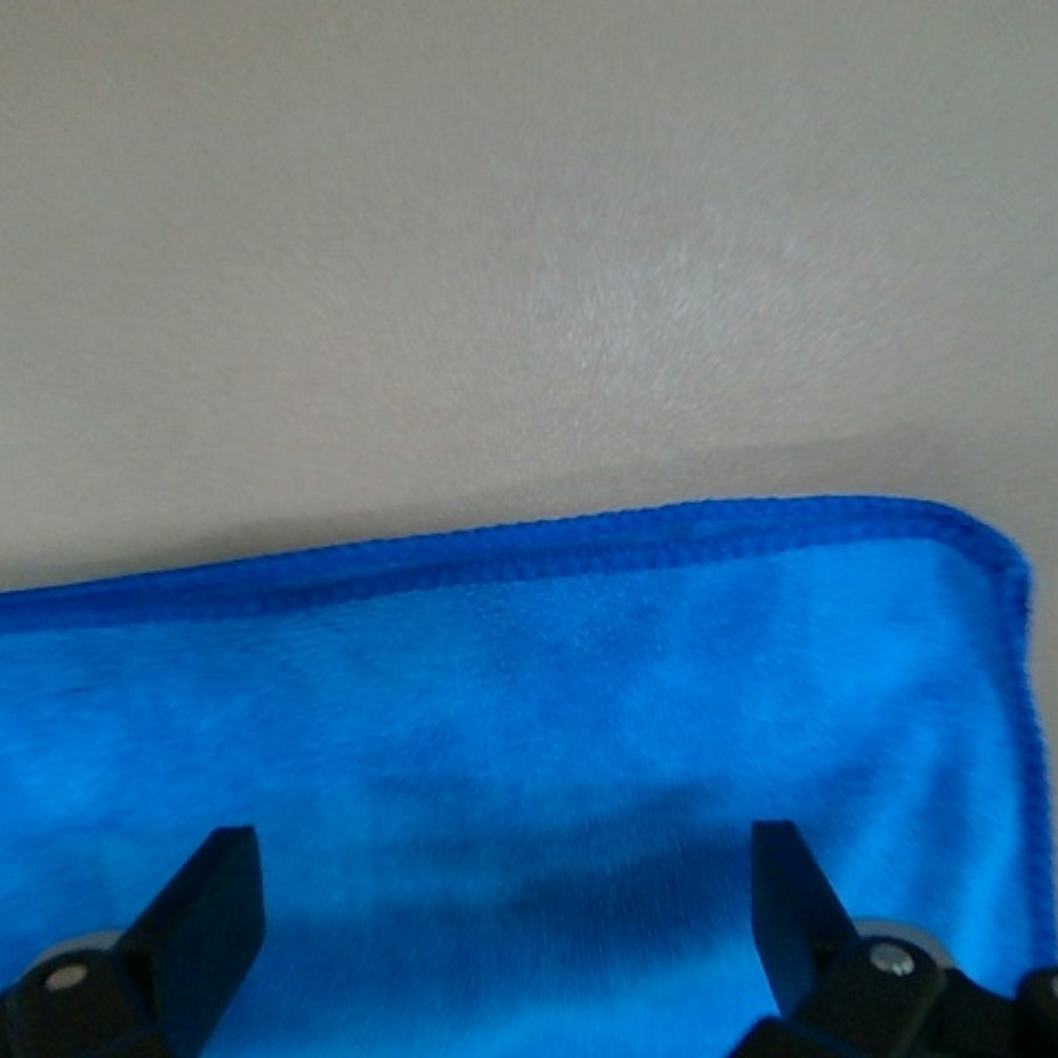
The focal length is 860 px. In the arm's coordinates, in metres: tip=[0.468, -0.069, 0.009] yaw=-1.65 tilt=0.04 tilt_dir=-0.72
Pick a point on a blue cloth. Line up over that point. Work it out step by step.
Blue cloth: at (516, 750)
Going straight down, the gripper lands at: (507, 840)
Error right in the picture ≈ 0.003 m
Error up in the picture ≈ 0.018 m
Picture right, in the arm's axes = (cos(yaw), sin(yaw)) = (cos(-1.65), sin(-1.65)) = (-0.079, -0.997)
Picture up, in the arm's axes = (-sin(yaw), cos(yaw)) = (0.997, -0.079)
Move = error right * picture right + error up * picture up = 0.003 * (-0.079, -0.997) + 0.018 * (0.997, -0.079) = (0.018, -0.004) m
Goal = tip + move = (0.468, -0.069) + (0.018, -0.004) = (0.486, -0.073) m
Distance to move = sqrt(0.018^2 + (-0.004)^2) = 0.018 m
Lined up before moving (within 0.02 m)? 0.018 < 0.02, so yes
